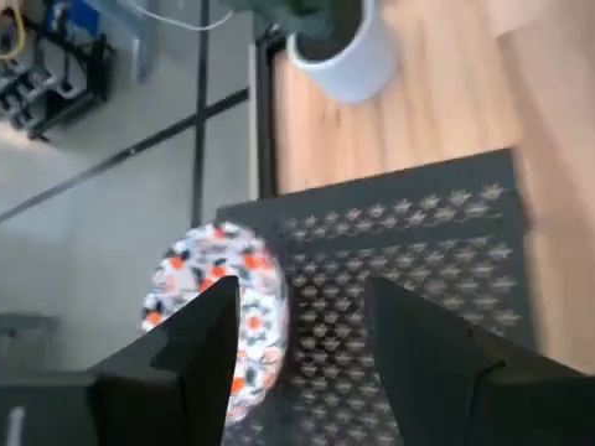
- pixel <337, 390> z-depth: 24 centimetres
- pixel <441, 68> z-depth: 40 centimetres
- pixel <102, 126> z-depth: 214 centimetres
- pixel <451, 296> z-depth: 21 centimetres
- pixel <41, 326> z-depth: 200 centimetres
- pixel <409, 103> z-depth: 41 centimetres
